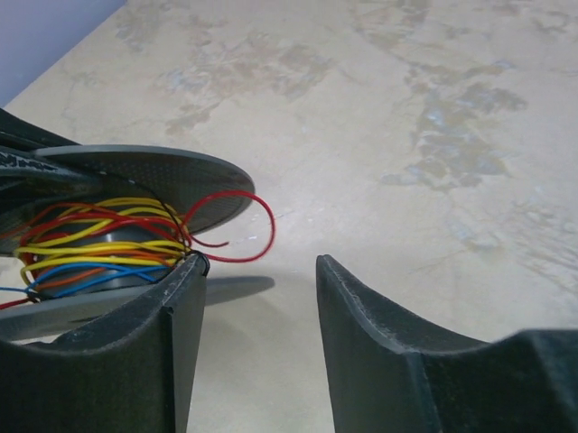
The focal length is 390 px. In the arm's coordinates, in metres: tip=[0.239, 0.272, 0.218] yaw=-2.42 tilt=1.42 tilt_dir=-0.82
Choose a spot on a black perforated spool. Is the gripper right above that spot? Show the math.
Black perforated spool: pixel (186, 175)
Spot straight below the gripper: (319, 363)
Error right in the picture ≈ -0.045 m
Error up in the picture ≈ 0.065 m
Picture right, in the arm's axes = (cos(yaw), sin(yaw)) = (cos(-2.42), sin(-2.42)) = (-0.751, -0.661)
Picture up, in the arm's axes = (-sin(yaw), cos(yaw)) = (0.661, -0.751)
Move = error right × picture right + error up × picture up = -0.045 × (-0.751, -0.661) + 0.065 × (0.661, -0.751) = (0.077, -0.019) m
Goal = tip + move = (0.239, 0.272) + (0.077, -0.019) = (0.316, 0.253) m
Length of the move = √(0.077² + (-0.019)²) = 0.079 m
Lined up (within 0.02 m)? 0.079 ≥ 0.02, so no
